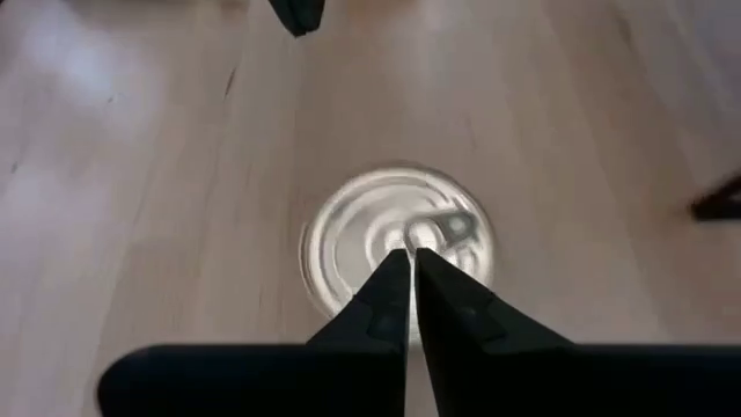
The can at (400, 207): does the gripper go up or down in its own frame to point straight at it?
down

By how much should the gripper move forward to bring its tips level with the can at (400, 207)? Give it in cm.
11.0 cm

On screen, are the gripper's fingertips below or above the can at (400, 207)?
below

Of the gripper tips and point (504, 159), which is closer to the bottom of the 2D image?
the gripper tips

